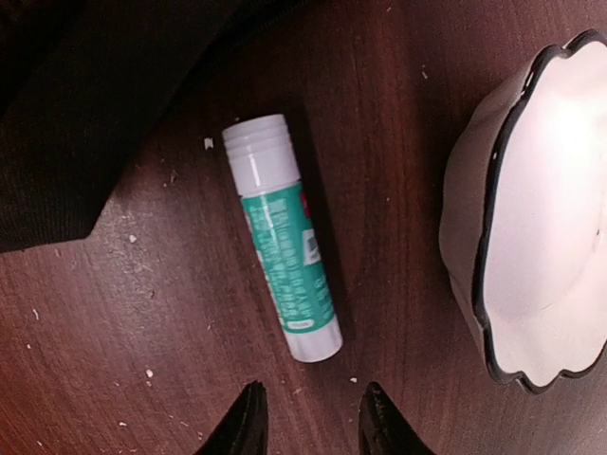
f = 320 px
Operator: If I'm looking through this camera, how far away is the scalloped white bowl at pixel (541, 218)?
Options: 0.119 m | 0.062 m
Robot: 0.119 m
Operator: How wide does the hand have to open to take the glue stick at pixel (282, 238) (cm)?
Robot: 1.9 cm
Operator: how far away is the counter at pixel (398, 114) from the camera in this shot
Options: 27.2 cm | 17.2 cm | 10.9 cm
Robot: 10.9 cm
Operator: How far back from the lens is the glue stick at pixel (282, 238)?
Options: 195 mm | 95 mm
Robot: 95 mm
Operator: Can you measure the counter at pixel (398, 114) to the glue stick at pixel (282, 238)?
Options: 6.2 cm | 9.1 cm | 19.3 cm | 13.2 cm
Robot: 6.2 cm
